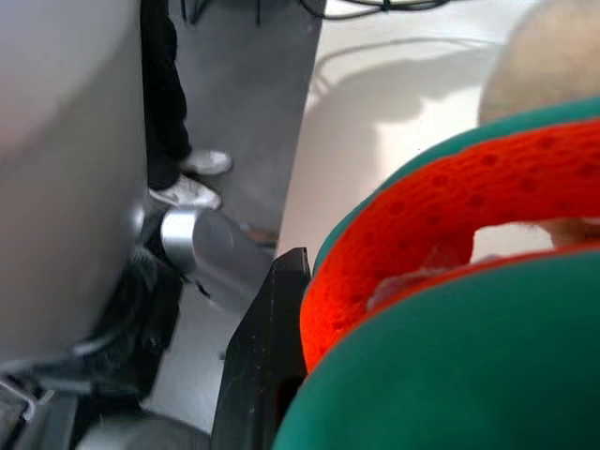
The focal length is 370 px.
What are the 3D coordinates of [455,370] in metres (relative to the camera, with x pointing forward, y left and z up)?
(0.048, -0.021, -0.019)

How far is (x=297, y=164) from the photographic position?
30.5cm

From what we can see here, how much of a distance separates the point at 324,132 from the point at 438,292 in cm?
28.6

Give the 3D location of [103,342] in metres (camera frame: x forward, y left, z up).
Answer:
(0.247, 0.129, -0.080)

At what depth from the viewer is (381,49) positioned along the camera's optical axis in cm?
39.3

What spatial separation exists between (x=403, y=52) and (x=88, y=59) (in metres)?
0.336

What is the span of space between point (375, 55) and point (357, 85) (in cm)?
5.5

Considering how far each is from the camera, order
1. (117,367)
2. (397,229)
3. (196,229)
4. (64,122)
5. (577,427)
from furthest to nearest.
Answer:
(196,229), (117,367), (64,122), (397,229), (577,427)

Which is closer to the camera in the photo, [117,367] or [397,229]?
[397,229]

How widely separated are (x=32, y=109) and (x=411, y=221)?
0.124 metres

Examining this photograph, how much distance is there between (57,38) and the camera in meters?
0.127

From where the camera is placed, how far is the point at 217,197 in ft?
3.528

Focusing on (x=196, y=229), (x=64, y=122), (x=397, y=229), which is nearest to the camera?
(x=397, y=229)

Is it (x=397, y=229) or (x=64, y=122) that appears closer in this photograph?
(x=397, y=229)

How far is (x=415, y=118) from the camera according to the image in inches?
12.92

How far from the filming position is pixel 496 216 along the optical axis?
65mm

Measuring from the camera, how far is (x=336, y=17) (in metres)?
0.438

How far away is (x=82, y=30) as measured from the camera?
135 mm

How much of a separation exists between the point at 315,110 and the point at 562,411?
327mm

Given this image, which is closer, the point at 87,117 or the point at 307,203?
the point at 87,117

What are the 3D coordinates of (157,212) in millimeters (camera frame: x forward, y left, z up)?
(391, 145, 13)

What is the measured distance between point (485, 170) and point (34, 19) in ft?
0.478

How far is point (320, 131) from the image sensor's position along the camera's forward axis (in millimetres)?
326
